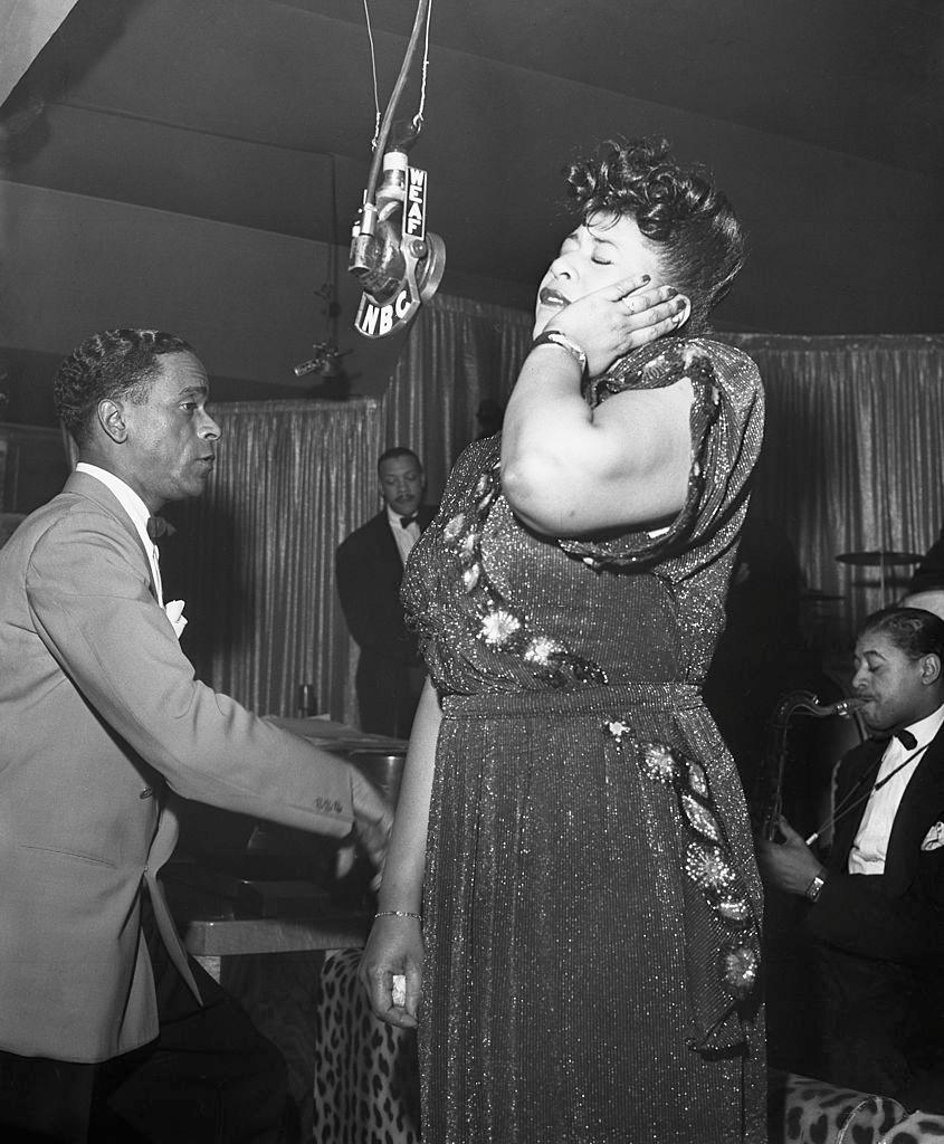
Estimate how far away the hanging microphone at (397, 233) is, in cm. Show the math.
Edges: (391, 150), (391, 335)
Actual size across the line of sight ~ 39.2 cm
Apparent size = 335 - 150 = 185 px
Focal length ~ 1220 px
Depth = focal length * actual size / apparent size = 1220 * 39.2 / 185 = 258.5 cm
